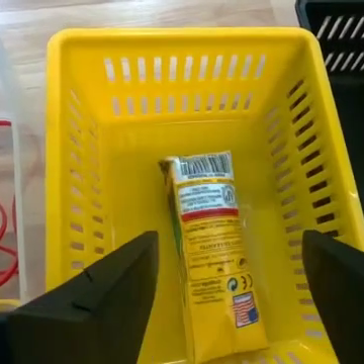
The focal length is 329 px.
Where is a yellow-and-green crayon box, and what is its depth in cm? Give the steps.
Location: (208, 253)
Edge pixels: (182, 260), (245, 248)
Apparent size = √((245 − 182)² + (260 − 248)²) = 64 px
Physical size ≈ 2.9 cm
Depth = focal length × physical size ÷ apparent size = 329 × 2.9 ÷ 64 = 14.9 cm
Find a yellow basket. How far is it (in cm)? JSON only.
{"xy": [180, 40], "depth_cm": 13.3}
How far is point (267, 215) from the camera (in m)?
0.172
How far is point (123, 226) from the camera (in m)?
0.161
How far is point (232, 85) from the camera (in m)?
0.160
